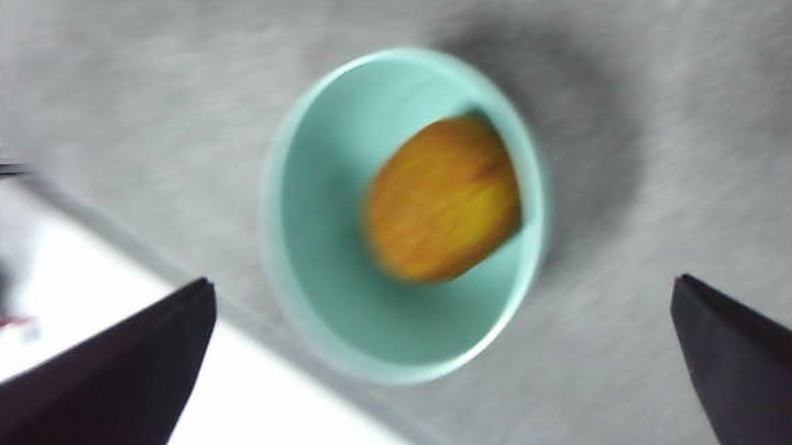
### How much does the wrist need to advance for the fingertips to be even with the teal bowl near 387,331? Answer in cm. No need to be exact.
10 cm.

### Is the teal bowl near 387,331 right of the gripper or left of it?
Left.

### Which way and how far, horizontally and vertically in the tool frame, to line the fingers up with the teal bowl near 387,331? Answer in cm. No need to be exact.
Left 2 cm, down 9 cm.

